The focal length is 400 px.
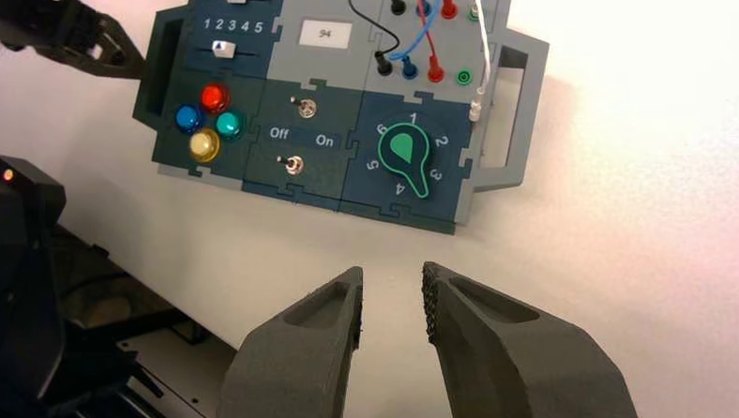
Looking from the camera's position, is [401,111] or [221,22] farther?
[221,22]

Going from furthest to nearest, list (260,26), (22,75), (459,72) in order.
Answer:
(22,75), (260,26), (459,72)

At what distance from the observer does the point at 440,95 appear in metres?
0.341

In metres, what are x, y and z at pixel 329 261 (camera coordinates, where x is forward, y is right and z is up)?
(0.443, -0.044, -0.059)

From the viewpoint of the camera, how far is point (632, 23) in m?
0.383

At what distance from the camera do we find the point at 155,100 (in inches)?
16.72

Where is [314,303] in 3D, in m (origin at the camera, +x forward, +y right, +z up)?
(0.100, -0.014, -0.024)

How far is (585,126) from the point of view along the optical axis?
38.7cm

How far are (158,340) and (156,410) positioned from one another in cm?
20.4

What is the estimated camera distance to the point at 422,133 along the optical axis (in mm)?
320

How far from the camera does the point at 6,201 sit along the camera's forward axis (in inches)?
15.26

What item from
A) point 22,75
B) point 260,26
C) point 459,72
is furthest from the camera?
point 22,75

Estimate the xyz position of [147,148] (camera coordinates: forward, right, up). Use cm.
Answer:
(51.7, -28.9, 7.9)

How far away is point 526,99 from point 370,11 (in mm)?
162

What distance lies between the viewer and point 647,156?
37.1 cm

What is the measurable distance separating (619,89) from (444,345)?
375mm

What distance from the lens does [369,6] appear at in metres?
0.364

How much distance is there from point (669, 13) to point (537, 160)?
18.4 centimetres

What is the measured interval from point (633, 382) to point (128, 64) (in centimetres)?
55.9

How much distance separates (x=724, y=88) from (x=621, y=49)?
0.310ft

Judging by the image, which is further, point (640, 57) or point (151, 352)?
point (151, 352)

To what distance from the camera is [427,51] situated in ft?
1.137

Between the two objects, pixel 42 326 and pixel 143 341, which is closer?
pixel 42 326
